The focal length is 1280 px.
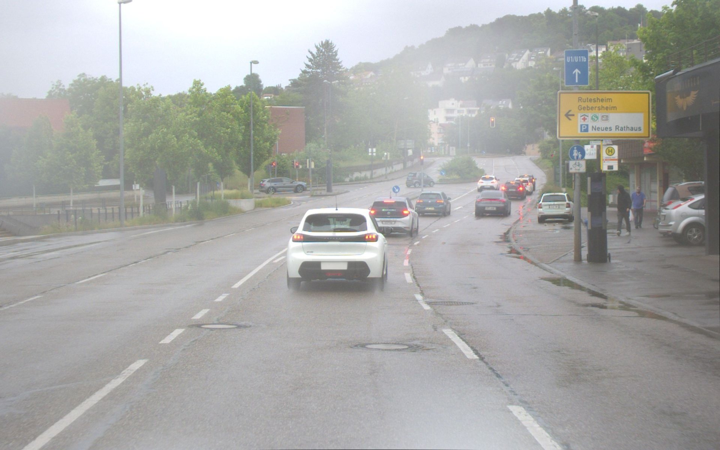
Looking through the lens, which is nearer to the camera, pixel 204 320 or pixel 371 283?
pixel 204 320

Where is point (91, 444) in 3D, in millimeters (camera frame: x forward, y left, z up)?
(8154, 1689, -1410)

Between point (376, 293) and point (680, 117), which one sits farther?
point (680, 117)

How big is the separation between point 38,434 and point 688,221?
30.6 metres

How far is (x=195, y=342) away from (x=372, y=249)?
25.0 ft

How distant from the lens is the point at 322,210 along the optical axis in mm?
22614

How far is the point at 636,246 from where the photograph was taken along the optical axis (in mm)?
37927

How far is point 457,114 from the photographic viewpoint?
32.3 m

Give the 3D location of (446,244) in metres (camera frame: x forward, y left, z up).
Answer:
(32.32, -2.22, -0.60)

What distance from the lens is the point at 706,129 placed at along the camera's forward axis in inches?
1229

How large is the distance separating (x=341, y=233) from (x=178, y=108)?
132 feet

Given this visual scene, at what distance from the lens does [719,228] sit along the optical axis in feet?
103

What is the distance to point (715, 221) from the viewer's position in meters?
36.7

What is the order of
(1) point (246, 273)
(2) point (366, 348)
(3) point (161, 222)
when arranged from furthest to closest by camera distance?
(3) point (161, 222)
(1) point (246, 273)
(2) point (366, 348)

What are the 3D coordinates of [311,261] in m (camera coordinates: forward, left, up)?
(21.46, 0.77, -0.67)

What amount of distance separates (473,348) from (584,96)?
62.7 feet

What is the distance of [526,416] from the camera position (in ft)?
30.6

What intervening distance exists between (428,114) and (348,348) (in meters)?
19.1

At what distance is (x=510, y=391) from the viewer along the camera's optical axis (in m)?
10.6

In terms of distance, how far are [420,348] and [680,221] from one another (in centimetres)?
2534

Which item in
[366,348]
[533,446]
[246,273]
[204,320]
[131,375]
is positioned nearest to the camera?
[533,446]

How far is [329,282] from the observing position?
2148 centimetres
